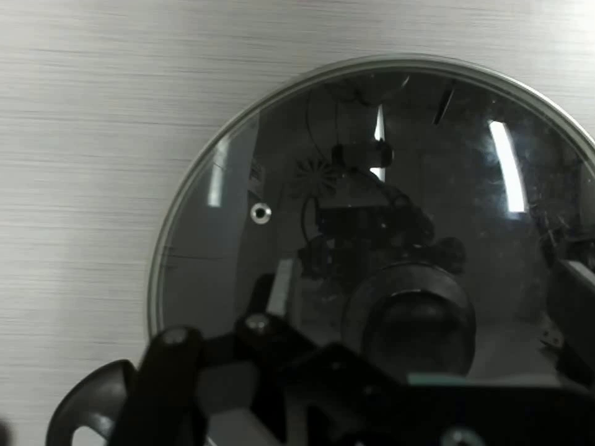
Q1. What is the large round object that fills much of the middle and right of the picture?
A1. It is a lid, with a dark see-through or reflective face and a thin rim.

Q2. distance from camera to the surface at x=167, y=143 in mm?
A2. 342 mm

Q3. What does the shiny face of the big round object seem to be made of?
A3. It seems to be made of glass.

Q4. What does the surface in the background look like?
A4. It is a light grey surface with fine streaks, like brushed metal.

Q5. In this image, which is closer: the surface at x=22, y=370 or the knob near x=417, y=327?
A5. the knob near x=417, y=327

